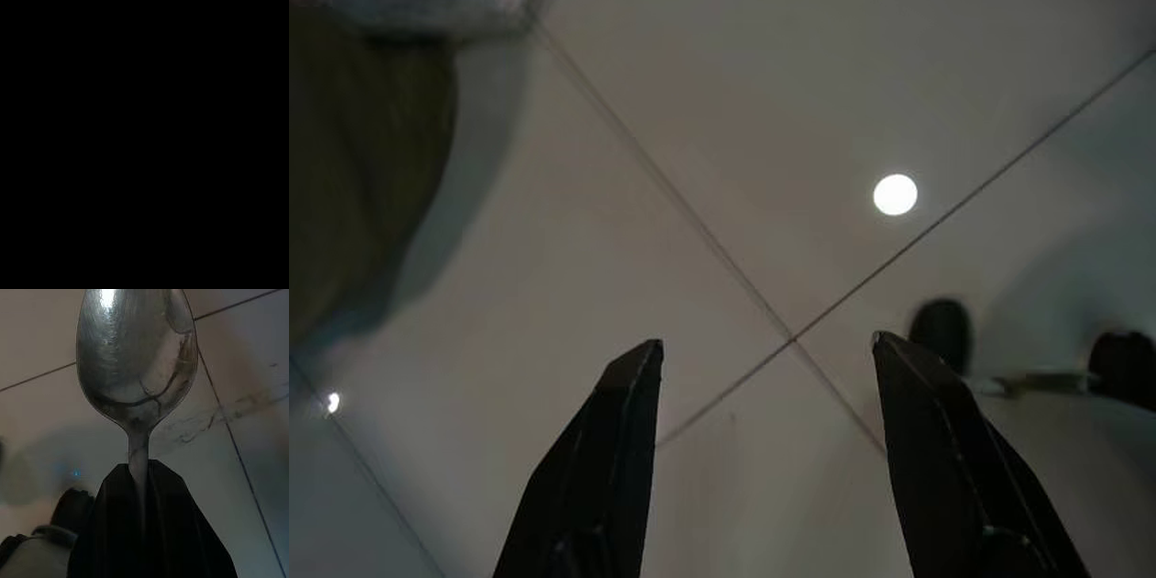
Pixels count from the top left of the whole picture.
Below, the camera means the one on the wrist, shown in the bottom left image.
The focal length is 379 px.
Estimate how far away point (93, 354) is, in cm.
12.2
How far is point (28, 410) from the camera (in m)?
0.696
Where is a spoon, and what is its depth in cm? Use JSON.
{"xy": [137, 348], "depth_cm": 11.7}
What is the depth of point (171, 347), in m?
0.115
